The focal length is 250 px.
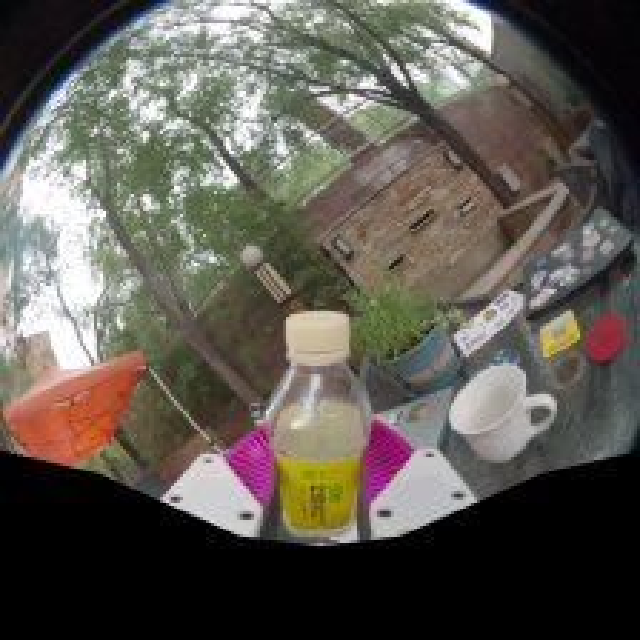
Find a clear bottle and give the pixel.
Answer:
(318, 424)

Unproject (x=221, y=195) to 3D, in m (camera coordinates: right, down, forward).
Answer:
(-1.355, -1.665, 2.894)

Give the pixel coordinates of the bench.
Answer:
[530,458]

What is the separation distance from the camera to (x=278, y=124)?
2.950 meters

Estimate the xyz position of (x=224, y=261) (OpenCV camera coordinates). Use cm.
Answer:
(-123.5, -72.7, 295.4)

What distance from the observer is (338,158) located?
3.091m

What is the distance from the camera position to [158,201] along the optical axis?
269.3cm

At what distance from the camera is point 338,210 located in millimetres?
3190

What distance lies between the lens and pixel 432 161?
2.913m

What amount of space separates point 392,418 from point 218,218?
3.261m

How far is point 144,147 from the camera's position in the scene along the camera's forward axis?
2.473 meters

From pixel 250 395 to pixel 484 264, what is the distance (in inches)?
144.84

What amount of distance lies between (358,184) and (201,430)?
380.9cm

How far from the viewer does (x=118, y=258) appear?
2.696 m

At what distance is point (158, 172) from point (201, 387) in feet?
10.581

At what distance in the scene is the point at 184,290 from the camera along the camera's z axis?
117.61 inches
